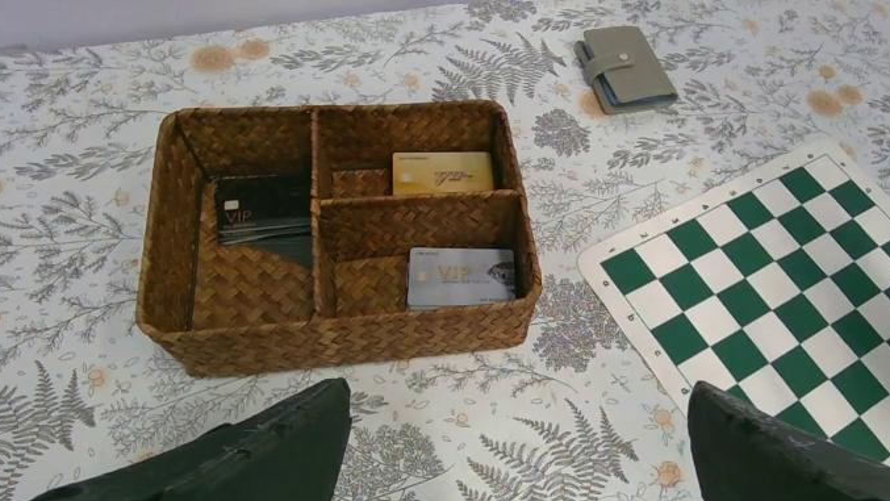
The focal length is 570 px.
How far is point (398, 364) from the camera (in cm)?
43.7
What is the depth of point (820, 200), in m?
0.561
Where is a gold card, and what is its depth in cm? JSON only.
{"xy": [448, 171], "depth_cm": 49.0}
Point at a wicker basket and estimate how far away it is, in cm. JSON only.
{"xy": [278, 328], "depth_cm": 36.0}
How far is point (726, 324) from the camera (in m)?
0.485
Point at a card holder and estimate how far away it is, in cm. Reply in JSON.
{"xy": [623, 71], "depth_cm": 57.9}
